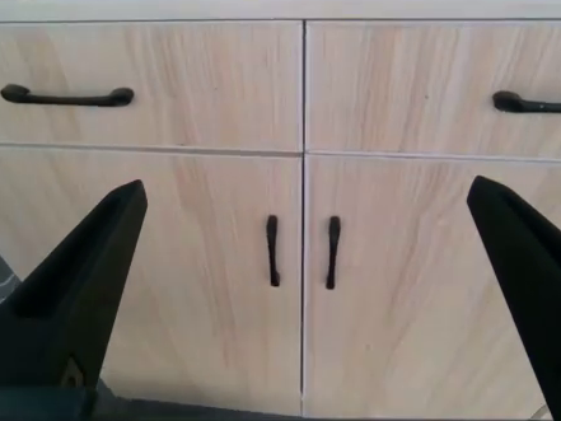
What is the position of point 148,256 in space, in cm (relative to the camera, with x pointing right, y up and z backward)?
(-18.8, -6.6, -59.5)

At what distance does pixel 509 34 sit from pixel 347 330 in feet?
1.71

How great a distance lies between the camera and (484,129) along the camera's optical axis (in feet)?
1.32

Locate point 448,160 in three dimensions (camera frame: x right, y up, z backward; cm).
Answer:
(17.5, 5.2, -43.2)

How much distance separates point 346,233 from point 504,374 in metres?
0.54

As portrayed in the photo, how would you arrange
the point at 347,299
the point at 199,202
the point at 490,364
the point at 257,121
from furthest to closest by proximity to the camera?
the point at 490,364 → the point at 347,299 → the point at 199,202 → the point at 257,121

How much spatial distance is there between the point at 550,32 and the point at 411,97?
0.377 feet

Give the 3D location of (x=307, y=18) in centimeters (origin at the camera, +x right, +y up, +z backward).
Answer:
(2.2, 15.3, -33.2)

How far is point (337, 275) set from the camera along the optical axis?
596 millimetres

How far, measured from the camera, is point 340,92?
37.9cm

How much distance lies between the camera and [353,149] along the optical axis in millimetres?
427

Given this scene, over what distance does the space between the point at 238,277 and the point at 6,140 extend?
0.34 metres

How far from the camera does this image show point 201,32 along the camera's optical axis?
345mm

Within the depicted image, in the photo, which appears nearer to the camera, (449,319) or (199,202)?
(199,202)

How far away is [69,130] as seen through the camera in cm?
43.2

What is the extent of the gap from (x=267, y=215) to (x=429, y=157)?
19.7 centimetres

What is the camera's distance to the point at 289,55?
35.6cm

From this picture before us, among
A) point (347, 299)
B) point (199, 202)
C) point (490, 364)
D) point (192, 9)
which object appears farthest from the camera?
point (490, 364)

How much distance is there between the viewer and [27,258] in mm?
626

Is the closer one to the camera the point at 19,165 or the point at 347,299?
the point at 19,165

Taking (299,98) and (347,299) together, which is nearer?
(299,98)

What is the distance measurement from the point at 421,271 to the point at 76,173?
45.9cm

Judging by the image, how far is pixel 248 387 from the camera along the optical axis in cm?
96.1
